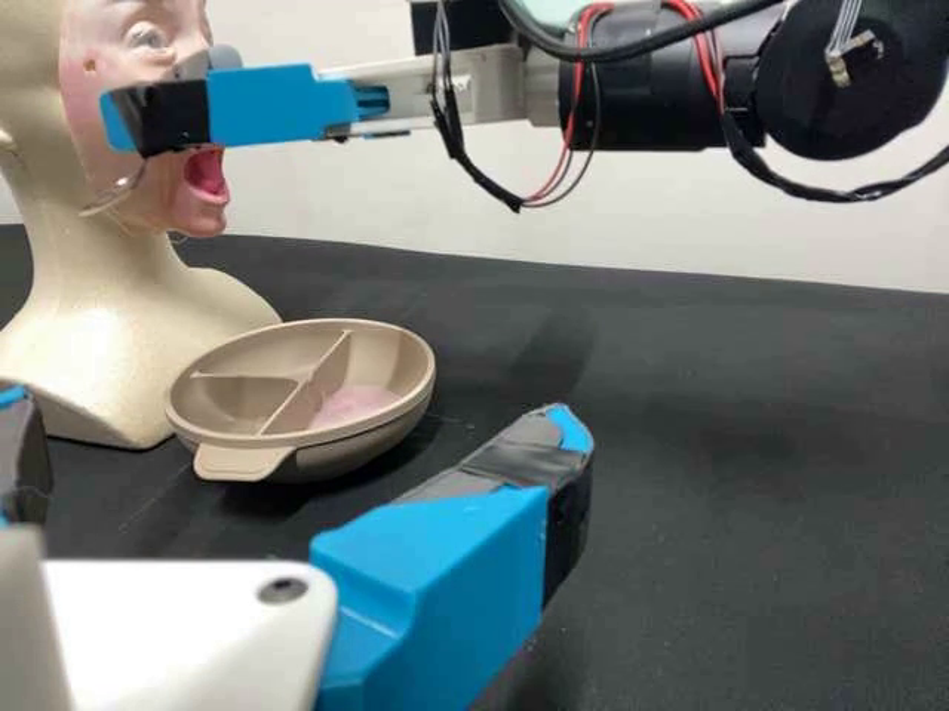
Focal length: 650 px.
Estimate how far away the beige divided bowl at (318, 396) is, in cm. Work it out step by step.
Actual span ≈ 15.3 cm
Opposite edges: (168, 400), (429, 400)
Apparent span = 429 - 168 = 261 px
Distance = focal length * actual span / apparent span = 650 * 15.3 / 261 = 38.1 cm
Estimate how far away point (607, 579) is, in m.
0.315
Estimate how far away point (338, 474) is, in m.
0.378
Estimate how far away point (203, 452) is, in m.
0.345
